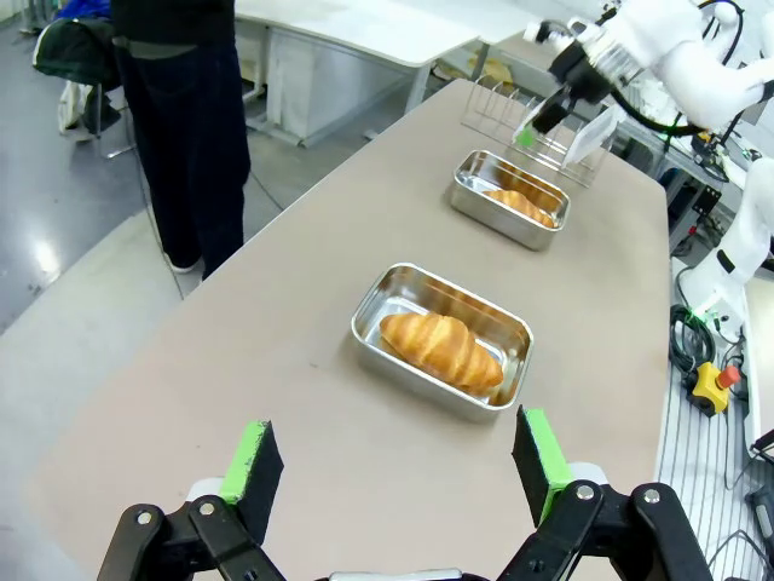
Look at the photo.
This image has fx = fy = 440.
the shiny rectangular steel tub at pixel (406,289), width
In inches, please.
5.0
real length of the shiny rectangular steel tub at pixel (406,289)? In inches, please.
7.5
